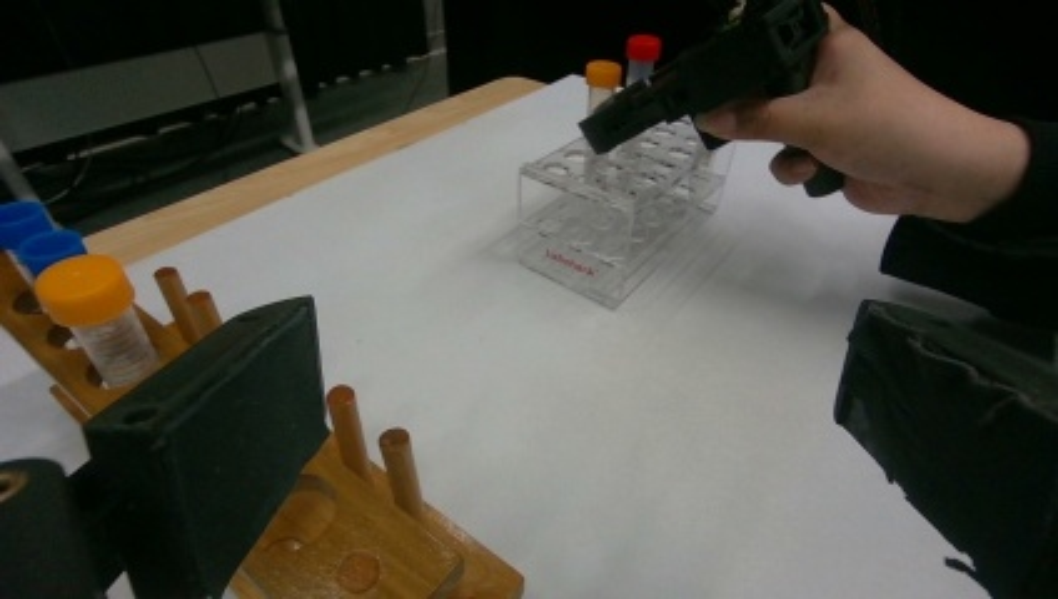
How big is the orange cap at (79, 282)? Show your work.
Actual size ≈ 2.2 cm
Endpoints: (67, 257), (99, 322)
Size in the image = √((99 - 67)² + (322 - 257)²) = 72 px
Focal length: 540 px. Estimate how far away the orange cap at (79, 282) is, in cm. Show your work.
Distance from the camera = focal length · actual size / size in the image = 540 · 2.2 / 72 = 16.5 cm
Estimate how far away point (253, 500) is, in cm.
7.0
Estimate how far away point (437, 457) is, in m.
0.254
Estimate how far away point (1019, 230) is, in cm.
26.5
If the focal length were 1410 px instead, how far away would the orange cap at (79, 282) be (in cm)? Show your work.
Distance from the camera = focal length · actual size / size in the image = 1410 · 2.2 / 72 = 43.1 cm
